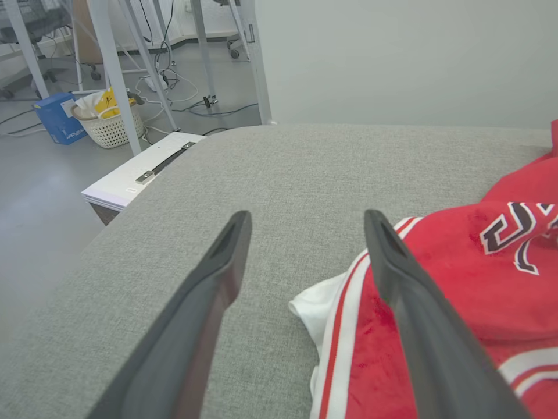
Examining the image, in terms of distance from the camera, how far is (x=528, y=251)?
185 millimetres

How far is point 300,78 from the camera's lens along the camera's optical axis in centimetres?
61.8

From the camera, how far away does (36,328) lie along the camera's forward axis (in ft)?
0.746

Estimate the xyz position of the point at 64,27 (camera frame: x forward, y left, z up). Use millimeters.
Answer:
(2185, 1684, 1428)

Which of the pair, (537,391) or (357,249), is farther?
(357,249)

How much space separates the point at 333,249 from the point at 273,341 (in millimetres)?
81

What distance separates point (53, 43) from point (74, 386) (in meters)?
3.096

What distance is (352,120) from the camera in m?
0.641

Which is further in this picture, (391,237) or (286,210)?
(286,210)

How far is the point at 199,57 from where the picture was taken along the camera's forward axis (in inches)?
96.64

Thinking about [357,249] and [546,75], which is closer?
[357,249]

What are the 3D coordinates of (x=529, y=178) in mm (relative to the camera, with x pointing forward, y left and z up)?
(204, -196, 24)

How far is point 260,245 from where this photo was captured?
23.9 cm

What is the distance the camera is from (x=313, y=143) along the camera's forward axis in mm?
360

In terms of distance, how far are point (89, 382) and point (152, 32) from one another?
296.7 centimetres

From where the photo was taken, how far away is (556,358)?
0.445 ft

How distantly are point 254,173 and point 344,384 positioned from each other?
0.234m
